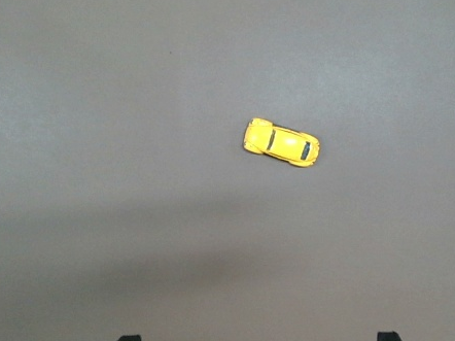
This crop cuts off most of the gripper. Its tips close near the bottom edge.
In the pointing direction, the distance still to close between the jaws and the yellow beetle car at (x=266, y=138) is 38.9 cm.
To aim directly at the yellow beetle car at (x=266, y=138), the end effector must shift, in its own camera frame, up.
